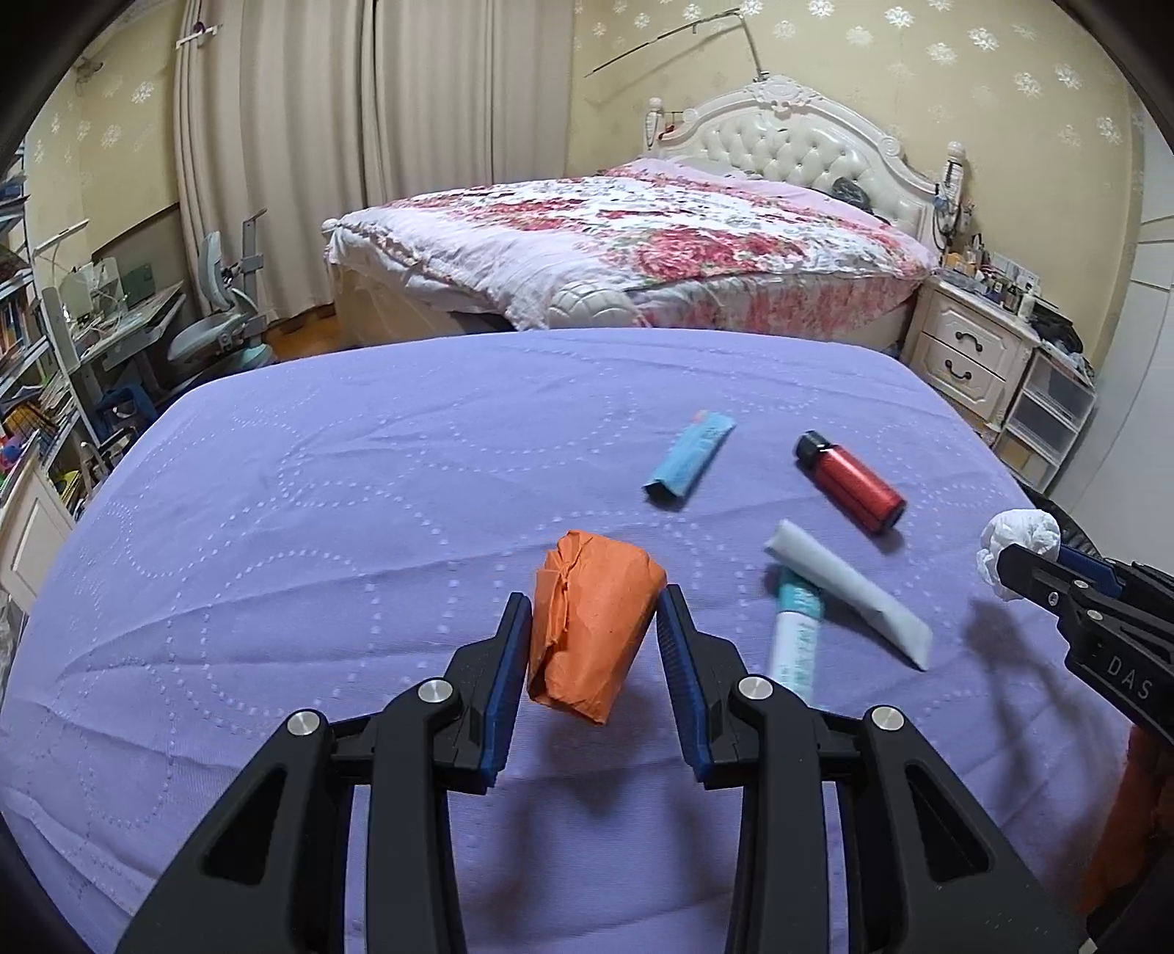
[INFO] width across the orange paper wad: 30 millimetres.
